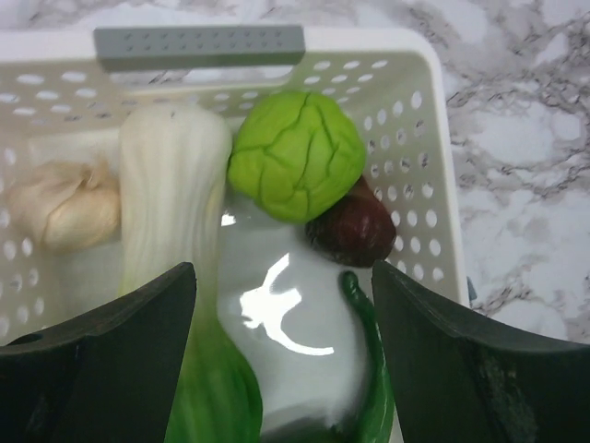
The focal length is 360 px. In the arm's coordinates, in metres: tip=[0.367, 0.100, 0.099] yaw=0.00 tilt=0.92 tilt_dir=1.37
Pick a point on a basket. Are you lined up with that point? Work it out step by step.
Basket: pixel (64, 108)
Where the gripper would land if lowered vertically: (255, 258)
Offset right in the picture ≈ -0.093 m
Offset up in the picture ≈ 0.074 m
Picture right, in the arm's axes = (cos(yaw), sin(yaw)) = (cos(0.00), sin(0.00)) = (1.000, 0.000)
Picture up, in the arm's axes = (-sin(yaw), cos(yaw)) = (0.000, 1.000)
Move = offset right × picture right + offset up × picture up = -0.093 × (1.000, 0.000) + 0.074 × (0.000, 1.000) = (-0.093, 0.074) m
Goal = tip + move = (0.367, 0.100) + (-0.093, 0.074) = (0.274, 0.174) m
Distance to move = √((-0.093)² + 0.074²) = 0.119 m
Lined up (within 0.02 m)? 0.119 ≥ 0.02, so no
